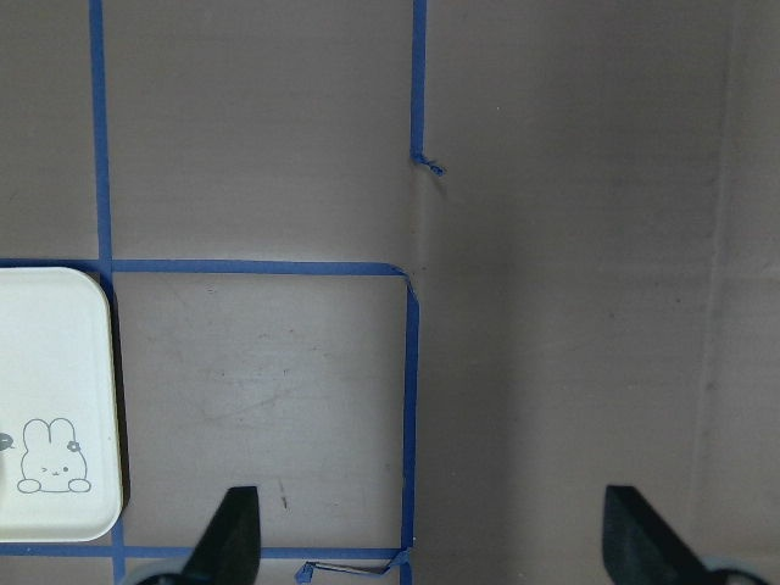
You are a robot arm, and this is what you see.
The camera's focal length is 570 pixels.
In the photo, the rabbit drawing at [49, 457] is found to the left of the gripper.
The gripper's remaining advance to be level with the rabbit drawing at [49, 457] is 28.3 cm.
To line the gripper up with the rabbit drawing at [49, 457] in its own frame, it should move 29.3 cm to the left and 10.7 cm down.
